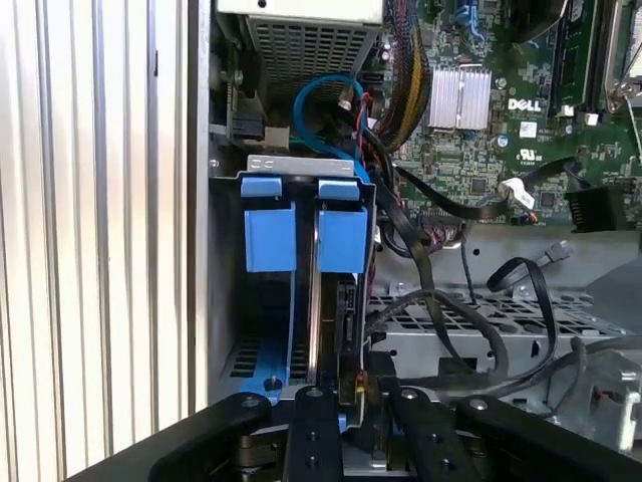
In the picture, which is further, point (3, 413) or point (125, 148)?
point (3, 413)

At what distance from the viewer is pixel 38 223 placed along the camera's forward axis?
0.32m

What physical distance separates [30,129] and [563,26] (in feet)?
1.34

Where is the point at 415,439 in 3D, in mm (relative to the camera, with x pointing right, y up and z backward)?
(21, -43, -87)

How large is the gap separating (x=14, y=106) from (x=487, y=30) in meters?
0.36

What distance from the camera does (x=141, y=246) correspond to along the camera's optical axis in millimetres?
323

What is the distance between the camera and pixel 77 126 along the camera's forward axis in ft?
1.00

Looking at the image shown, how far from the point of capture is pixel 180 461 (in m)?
0.09

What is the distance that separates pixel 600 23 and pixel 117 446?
0.51 m

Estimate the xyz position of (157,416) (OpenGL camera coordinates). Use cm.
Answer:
(-14.3, -14.9, -34.3)

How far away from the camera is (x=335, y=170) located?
0.17m

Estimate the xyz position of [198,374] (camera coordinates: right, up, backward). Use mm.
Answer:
(-51, -53, -162)

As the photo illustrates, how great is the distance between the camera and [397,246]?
12.07 inches

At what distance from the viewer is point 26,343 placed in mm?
327

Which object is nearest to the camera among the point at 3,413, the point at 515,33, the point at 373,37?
the point at 373,37

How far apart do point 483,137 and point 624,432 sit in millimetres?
208

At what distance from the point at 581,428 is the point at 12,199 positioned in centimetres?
41.9

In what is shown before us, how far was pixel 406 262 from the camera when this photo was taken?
0.32 metres

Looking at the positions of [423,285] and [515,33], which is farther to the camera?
[515,33]

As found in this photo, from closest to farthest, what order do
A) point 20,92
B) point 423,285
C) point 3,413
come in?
point 423,285, point 20,92, point 3,413

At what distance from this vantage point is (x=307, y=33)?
15.9 cm

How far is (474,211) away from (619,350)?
13.5cm

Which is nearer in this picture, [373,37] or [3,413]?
[373,37]
